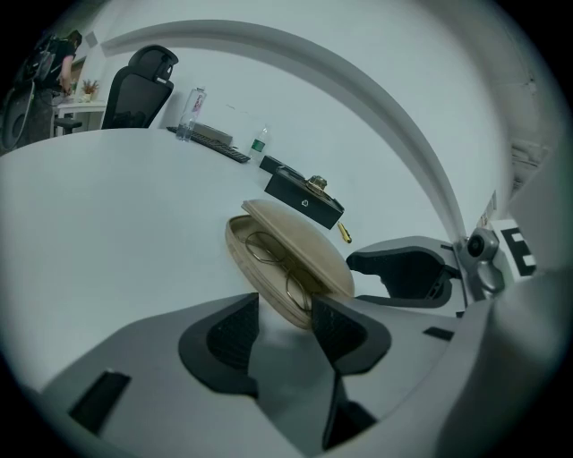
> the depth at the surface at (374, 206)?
86.4 centimeters.
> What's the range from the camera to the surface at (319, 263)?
11.5 centimeters.
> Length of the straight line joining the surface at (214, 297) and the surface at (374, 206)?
105.5 centimeters.
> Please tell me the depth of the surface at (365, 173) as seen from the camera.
76.5 centimeters.
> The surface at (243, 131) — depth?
69.6 centimeters.
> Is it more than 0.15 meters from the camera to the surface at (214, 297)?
No.
